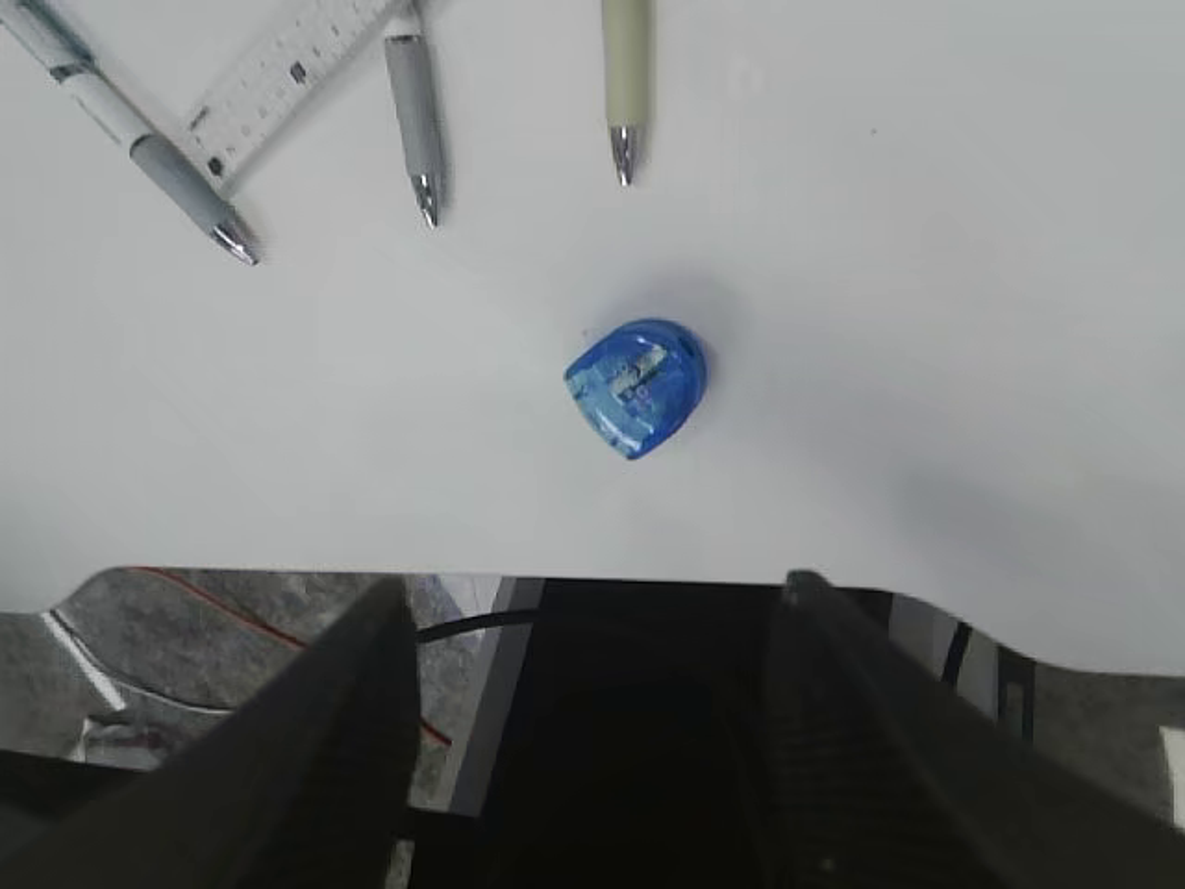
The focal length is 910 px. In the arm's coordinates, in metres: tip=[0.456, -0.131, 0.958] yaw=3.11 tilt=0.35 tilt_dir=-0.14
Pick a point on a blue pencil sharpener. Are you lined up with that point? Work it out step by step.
Blue pencil sharpener: at (639, 380)
Where the gripper would land: (769, 290)
Gap right in the image ≈ -0.033 m
Gap up in the image ≈ -0.025 m
Image right, in the arm's axes = (cos(yaw), sin(yaw)) = (cos(3.11), sin(3.11)) = (-1.000, 0.032)
Image up, in the arm's axes = (-sin(yaw), cos(yaw)) = (-0.032, -1.000)
Move = gap right · image right + gap up · image up = -0.033 · (-1.000, 0.032) + (-0.025) · (-0.032, -1.000) = (0.034, 0.024) m
New position = tip + move = (0.456, -0.131) + (0.034, 0.024) = (0.490, -0.107) m
Distance to move = √(0.034² + 0.024²) = 0.042 m
Lined up (within 0.02 m)? 0.042 ≥ 0.02, so no
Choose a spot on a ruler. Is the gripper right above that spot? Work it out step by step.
Ruler: at (315, 36)
Where the gripper would land: (769, 290)
Gap right in the image ≈ -0.146 m
Gap up in the image ≈ 0.069 m
Image right, in the arm's axes = (cos(yaw), sin(yaw)) = (cos(3.11), sin(3.11)) = (-1.000, 0.032)
Image up, in the arm's axes = (-sin(yaw), cos(yaw)) = (-0.032, -1.000)
Move = gap right · image right + gap up · image up = -0.146 · (-1.000, 0.032) + 0.069 · (-0.032, -1.000) = (0.144, -0.074) m
New position = tip + move = (0.456, -0.131) + (0.144, -0.074) = (0.600, -0.205) m
Distance to move = √(0.144² + (-0.074)²) = 0.162 m
Lined up (within 0.02 m)? 0.162 ≥ 0.02, so no
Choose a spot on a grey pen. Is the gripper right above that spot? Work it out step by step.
Grey pen: at (219, 217)
Where the gripper would land: (769, 290)
Gap right in the image ≈ -0.185 m
Gap up in the image ≈ 0.012 m
Image right, in the arm's axes = (cos(yaw), sin(yaw)) = (cos(3.11), sin(3.11)) = (-1.000, 0.032)
Image up, in the arm's axes = (-sin(yaw), cos(yaw)) = (-0.032, -1.000)
Move = gap right · image right + gap up · image up = -0.185 · (-1.000, 0.032) + 0.012 · (-0.032, -1.000) = (0.185, -0.018) m
New position = tip + move = (0.456, -0.131) + (0.185, -0.018) = (0.641, -0.149) m
Distance to move = √(0.185² + (-0.018)²) = 0.186 m
Lined up (within 0.02 m)? 0.186 ≥ 0.02, so no
